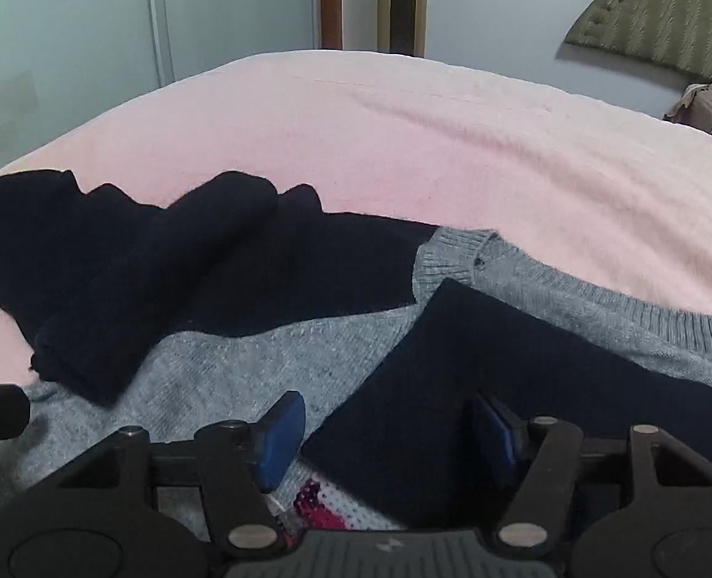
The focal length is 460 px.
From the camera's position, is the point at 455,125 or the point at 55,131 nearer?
the point at 455,125

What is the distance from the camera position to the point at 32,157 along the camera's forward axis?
374mm

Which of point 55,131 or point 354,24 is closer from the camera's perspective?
point 55,131

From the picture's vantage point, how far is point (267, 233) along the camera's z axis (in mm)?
210

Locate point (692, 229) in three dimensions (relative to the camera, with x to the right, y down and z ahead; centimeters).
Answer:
(22.5, -4.2, 24.9)

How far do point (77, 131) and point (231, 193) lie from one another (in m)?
0.34

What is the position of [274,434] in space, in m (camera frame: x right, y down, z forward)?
(-0.019, 0.033, 0.102)

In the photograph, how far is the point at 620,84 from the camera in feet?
3.51

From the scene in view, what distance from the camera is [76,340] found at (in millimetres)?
147

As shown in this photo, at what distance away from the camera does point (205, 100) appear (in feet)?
1.49

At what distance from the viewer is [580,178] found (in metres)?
0.29

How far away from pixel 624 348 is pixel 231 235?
176 mm

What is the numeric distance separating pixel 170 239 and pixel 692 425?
0.731ft

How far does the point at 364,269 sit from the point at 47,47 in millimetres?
712

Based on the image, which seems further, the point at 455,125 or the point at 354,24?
the point at 354,24

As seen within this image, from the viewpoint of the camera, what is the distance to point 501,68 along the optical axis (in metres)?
1.21

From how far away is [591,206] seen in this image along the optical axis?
0.891 ft
